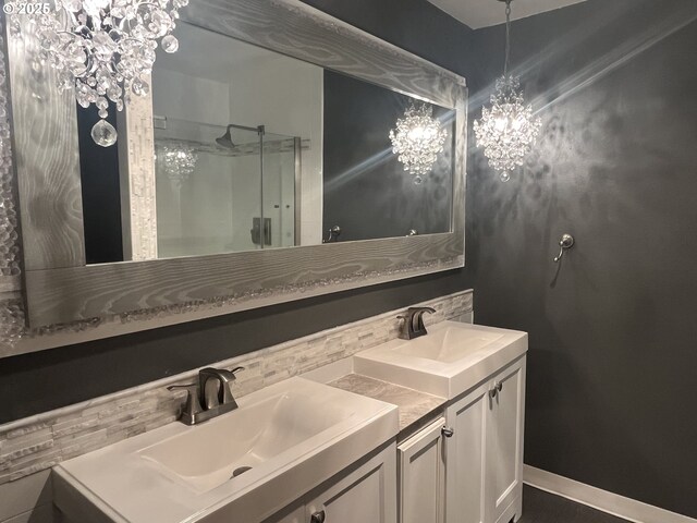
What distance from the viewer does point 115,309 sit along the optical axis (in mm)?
1250

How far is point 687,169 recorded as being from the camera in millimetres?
2191

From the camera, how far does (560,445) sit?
103 inches

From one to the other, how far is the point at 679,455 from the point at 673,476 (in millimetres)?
104

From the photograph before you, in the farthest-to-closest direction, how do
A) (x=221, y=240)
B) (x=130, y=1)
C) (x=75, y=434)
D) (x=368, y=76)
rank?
(x=368, y=76), (x=221, y=240), (x=75, y=434), (x=130, y=1)

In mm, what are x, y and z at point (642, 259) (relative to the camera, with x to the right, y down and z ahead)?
(1335, -7, 2328)

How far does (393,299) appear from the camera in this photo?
2295 mm

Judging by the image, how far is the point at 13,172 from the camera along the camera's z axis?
1079mm

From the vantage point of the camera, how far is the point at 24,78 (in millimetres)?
1072

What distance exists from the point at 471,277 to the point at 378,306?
88 centimetres

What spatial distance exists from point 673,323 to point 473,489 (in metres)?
1.18

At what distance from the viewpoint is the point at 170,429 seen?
137 centimetres

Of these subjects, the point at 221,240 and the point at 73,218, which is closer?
the point at 73,218

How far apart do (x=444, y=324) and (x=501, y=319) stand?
46 centimetres

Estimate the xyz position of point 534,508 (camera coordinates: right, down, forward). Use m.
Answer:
(0.92, 1.22, 2.53)

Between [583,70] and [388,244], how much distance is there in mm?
1271

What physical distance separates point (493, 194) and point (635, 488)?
1.58 meters

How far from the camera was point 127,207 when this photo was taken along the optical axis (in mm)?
1291

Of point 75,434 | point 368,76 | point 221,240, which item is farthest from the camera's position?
point 368,76

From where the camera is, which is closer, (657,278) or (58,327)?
(58,327)

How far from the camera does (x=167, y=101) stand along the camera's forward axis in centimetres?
135

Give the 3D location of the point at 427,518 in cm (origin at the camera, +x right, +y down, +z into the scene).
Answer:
(26, 85, 169)

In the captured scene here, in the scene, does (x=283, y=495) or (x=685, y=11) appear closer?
(x=283, y=495)
